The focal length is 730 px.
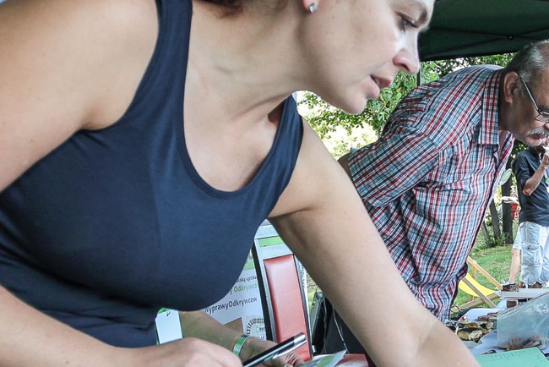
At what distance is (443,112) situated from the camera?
2.55 metres

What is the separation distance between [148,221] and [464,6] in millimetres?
5174

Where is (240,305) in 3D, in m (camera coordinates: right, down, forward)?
(-0.12, 0.46, 2.81)

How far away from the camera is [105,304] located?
102cm

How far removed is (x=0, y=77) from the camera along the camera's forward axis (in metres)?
0.84

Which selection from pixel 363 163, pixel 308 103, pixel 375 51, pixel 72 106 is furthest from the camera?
pixel 308 103

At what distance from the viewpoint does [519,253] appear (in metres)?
7.96

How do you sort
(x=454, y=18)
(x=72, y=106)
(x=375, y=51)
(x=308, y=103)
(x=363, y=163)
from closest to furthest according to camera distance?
(x=72, y=106), (x=375, y=51), (x=363, y=163), (x=454, y=18), (x=308, y=103)

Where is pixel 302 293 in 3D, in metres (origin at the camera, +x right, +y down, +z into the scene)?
(0.12, 0.43, 2.87)

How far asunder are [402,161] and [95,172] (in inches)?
67.1

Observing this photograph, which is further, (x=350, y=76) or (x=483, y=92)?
(x=483, y=92)

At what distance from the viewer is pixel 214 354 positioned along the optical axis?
2.89 ft

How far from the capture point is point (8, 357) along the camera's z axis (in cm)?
82

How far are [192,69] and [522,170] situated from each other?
22.8 feet

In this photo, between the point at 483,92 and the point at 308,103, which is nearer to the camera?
the point at 483,92

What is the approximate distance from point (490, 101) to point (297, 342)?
1.38 m

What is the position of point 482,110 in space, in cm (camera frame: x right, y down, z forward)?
(79, -28, 270)

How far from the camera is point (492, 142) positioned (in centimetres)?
273

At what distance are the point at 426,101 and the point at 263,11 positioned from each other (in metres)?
1.63

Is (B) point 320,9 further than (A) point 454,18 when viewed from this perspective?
No

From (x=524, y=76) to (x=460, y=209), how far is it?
22.7 inches

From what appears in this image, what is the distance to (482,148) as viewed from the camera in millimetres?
2699

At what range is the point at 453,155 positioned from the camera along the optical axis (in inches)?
102
